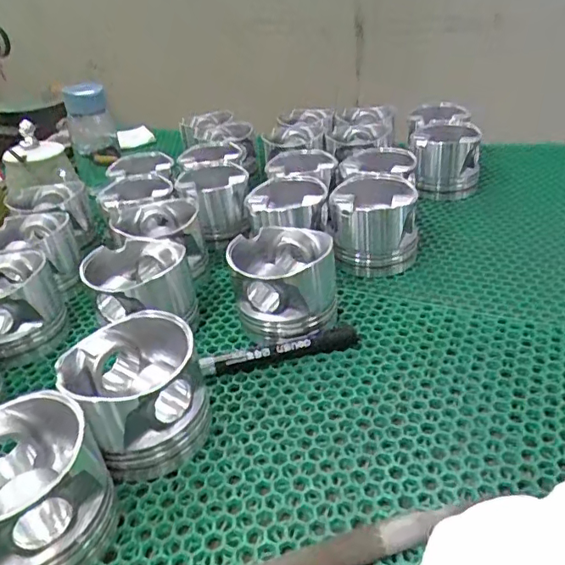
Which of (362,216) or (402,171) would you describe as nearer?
(362,216)

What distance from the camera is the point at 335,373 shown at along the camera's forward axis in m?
0.410

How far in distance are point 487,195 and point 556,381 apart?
13.54 inches

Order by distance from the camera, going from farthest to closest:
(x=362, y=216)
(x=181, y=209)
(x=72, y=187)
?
(x=72, y=187), (x=181, y=209), (x=362, y=216)

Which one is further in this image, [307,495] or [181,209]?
[181,209]

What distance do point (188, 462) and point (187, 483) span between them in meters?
0.016

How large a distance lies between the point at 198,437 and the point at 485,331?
0.806 ft

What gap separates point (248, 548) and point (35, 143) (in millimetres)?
617

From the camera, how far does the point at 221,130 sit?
0.797 m

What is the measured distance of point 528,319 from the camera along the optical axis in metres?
0.446

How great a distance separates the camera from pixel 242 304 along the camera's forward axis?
0.441 metres

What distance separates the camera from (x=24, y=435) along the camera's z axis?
30.9 centimetres

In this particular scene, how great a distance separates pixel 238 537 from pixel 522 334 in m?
0.271

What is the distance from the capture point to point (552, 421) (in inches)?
13.83

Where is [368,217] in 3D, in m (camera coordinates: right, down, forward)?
(0.080, -0.061, 0.494)

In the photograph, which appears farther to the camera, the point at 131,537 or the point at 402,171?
the point at 402,171

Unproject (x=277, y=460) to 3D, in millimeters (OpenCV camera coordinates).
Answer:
(-3, 117, 347)

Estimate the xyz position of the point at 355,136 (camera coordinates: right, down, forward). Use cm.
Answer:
(10.1, -20.1, 72.5)

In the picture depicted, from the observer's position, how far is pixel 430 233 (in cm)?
59.6

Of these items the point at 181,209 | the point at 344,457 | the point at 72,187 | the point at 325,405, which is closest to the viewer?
the point at 344,457

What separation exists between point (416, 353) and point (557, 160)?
0.465 metres

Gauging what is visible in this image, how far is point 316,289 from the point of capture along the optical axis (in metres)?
0.435

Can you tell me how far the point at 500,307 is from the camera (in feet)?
1.528
